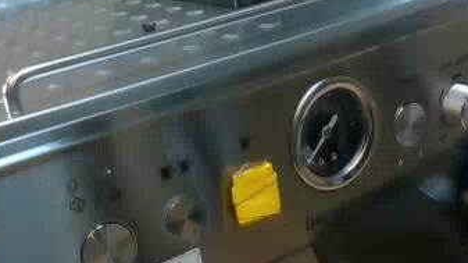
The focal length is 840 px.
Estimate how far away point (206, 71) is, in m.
0.29
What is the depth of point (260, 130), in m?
0.31
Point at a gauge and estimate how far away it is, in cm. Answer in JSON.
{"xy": [333, 127], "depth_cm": 33.8}
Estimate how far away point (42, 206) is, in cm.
26.1
